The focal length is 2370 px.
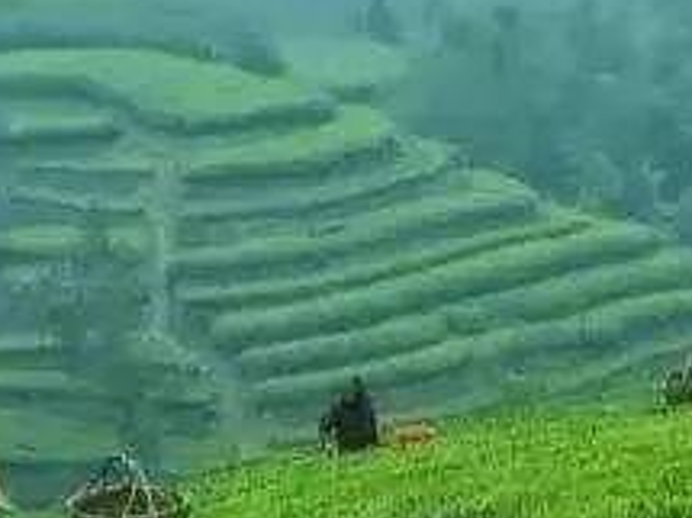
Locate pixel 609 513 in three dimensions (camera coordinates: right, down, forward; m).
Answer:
(1.93, 1.86, 17.28)

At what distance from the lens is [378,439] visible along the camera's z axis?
93.1 feet

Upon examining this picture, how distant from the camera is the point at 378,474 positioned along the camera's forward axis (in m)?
23.1

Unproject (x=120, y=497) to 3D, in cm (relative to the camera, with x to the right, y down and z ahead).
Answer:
(-156, 165, 1640)

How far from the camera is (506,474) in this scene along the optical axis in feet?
69.1

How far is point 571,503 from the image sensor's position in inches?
710

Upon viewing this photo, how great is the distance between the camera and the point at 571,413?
32982 mm

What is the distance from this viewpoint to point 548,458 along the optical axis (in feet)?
72.8

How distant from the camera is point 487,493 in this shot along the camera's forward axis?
1933 centimetres

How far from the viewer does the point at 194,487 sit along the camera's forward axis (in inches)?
1168

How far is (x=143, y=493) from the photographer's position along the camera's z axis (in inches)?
645
